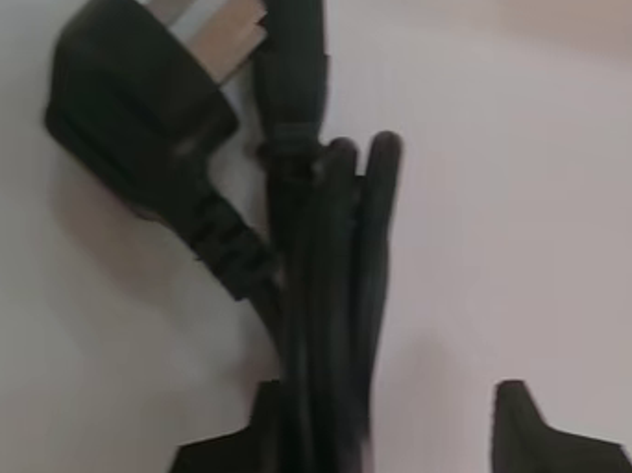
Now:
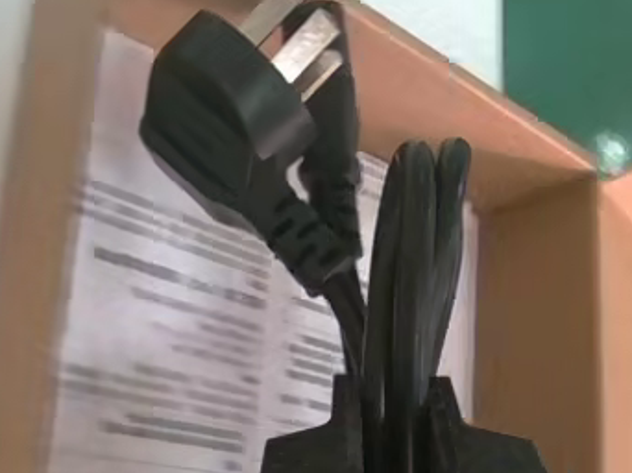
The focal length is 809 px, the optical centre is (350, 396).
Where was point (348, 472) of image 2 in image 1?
on the gripper
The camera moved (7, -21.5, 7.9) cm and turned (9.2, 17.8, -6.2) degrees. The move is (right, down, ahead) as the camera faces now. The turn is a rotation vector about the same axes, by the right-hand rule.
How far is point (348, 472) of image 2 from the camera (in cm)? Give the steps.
Same point in image 1: it moves with the camera, so can't triangulate
Depth ≈ 12.1 cm
